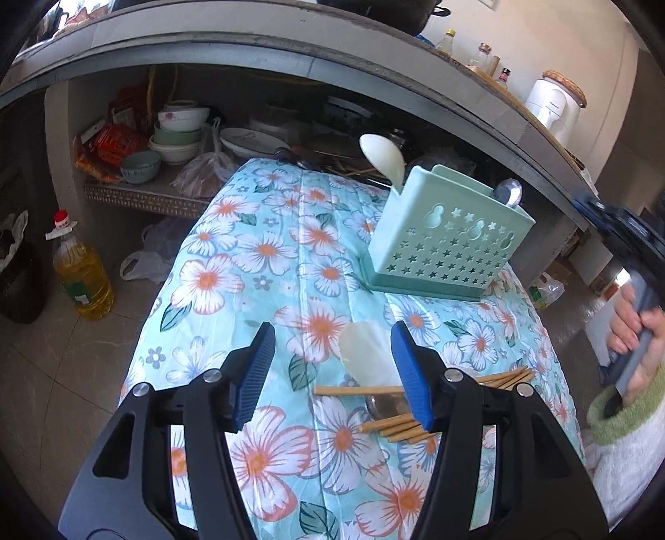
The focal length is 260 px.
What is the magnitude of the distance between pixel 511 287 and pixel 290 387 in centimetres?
41.3

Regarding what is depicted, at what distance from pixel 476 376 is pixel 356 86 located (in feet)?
1.41

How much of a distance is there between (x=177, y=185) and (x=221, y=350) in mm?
490

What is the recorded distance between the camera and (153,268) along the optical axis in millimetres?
683

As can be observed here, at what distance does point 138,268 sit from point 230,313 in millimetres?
755

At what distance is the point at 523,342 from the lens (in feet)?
0.97

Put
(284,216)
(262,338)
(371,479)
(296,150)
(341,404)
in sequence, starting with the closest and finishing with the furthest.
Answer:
(262,338)
(371,479)
(341,404)
(284,216)
(296,150)

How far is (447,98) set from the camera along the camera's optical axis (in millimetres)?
299

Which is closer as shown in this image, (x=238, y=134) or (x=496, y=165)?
(x=238, y=134)

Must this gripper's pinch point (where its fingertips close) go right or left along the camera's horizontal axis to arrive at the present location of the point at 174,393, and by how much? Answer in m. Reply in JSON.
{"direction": "left", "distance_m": 0.054}

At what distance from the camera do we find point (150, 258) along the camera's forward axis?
69.9cm

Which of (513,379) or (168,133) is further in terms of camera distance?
(168,133)

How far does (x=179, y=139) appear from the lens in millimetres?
512

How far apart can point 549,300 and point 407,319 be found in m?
0.96

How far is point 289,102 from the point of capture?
2.275ft

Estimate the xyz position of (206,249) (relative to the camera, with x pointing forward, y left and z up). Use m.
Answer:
(0.231, 0.126, 0.014)

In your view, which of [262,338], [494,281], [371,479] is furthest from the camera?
[494,281]

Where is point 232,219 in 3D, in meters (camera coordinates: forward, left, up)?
(0.277, 0.117, 0.052)

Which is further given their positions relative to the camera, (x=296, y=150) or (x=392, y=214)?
(x=296, y=150)

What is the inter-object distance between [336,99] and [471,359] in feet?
2.42

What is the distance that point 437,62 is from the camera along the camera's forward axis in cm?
26.1

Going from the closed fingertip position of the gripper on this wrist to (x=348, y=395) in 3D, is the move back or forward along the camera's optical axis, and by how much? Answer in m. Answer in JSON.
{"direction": "forward", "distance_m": 0.042}

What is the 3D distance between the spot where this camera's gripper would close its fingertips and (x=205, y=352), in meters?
0.10

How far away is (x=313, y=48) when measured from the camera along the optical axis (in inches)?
9.85

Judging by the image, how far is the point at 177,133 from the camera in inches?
19.79

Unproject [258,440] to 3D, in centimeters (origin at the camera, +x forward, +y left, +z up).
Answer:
(12.7, 4.8, -11.1)

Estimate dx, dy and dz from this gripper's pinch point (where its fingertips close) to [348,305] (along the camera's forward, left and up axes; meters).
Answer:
(0.117, -0.014, -0.006)
